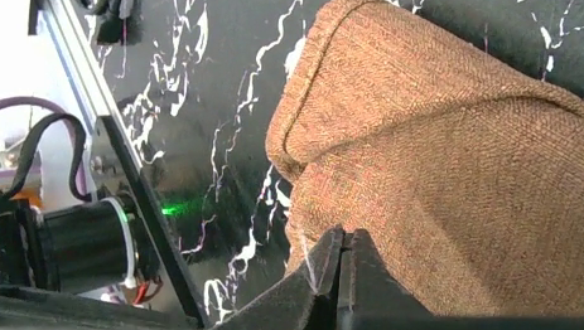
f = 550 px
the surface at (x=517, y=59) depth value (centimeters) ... 14.4
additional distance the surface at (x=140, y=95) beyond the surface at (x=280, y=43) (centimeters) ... 15.0
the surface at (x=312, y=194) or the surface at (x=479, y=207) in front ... surface at (x=479, y=207)
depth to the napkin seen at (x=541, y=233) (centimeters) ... 12.9
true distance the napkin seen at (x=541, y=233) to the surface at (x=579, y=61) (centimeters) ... 4.5
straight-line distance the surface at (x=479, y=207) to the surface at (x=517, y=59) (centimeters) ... 4.2
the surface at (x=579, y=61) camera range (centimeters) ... 12.9
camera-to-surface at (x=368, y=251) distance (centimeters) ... 12.3
